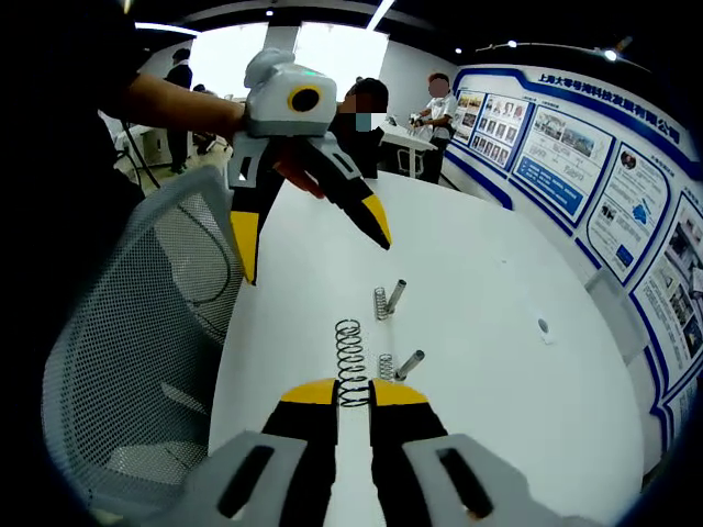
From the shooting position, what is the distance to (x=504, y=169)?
2.33 metres

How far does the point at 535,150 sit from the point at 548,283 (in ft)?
7.80

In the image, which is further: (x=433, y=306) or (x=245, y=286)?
(x=433, y=306)

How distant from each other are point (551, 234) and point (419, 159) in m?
1.65

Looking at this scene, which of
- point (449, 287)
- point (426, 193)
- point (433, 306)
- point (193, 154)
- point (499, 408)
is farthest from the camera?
point (193, 154)

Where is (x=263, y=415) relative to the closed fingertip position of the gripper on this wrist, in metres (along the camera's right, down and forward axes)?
(-0.098, 0.085, 0.065)

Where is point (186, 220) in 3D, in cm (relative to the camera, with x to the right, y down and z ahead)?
(-23.2, -7.1, 25.1)

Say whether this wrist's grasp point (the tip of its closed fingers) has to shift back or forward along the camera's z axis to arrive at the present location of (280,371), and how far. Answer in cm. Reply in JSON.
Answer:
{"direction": "forward", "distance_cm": 10.7}

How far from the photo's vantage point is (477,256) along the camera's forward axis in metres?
0.52

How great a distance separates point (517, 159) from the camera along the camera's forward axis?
2.08 meters

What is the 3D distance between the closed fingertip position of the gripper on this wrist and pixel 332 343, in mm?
157

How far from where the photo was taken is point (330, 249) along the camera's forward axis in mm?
409

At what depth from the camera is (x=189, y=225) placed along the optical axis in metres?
0.26

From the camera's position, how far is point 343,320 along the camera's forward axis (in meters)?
0.30

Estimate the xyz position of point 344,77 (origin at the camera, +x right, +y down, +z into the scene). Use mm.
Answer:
(-203, -3585, 3164)

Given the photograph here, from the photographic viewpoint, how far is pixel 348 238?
0.45 m

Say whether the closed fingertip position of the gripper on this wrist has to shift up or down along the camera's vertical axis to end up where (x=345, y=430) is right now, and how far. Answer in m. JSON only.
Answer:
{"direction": "down", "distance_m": 0.102}

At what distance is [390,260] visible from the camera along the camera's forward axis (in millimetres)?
424

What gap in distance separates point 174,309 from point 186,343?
0.05 m

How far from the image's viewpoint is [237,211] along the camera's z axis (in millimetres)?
147

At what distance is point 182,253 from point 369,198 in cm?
25.5

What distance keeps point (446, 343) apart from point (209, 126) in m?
0.43

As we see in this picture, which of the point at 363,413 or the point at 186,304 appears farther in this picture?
the point at 186,304

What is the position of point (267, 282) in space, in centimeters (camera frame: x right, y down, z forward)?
(-12.9, 1.6, 32.3)

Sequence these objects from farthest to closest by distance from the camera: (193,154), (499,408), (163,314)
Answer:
1. (193,154)
2. (499,408)
3. (163,314)

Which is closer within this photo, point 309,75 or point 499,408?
point 309,75

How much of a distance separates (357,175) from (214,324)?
29.8 centimetres
